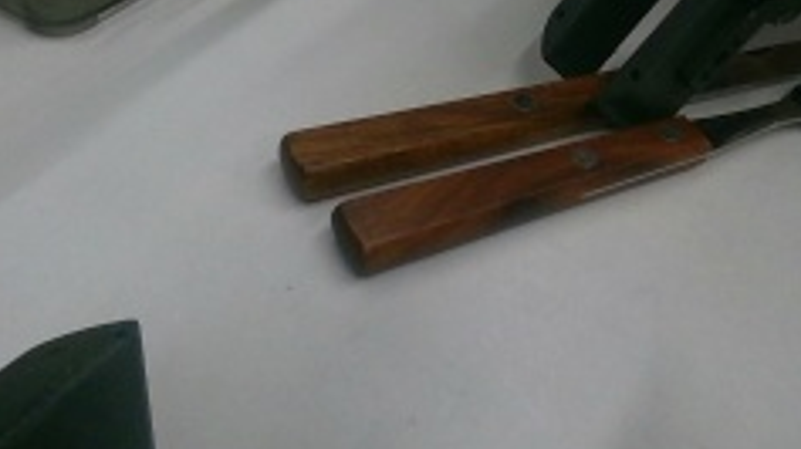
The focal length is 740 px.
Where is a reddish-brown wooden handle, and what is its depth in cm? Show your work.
Position in the image: (403, 221)
Endpoints: (513, 159), (532, 217)
Size in pixels = sqrt((532 - 513)**2 + (217 - 159)**2) = 61 px
Physical size ~ 1.4 cm
Distance from the camera = focal length * physical size / size in pixels = 740 * 1.4 / 61 = 17.0 cm
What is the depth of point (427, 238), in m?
0.158
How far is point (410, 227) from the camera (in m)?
0.156
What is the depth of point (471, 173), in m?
0.167
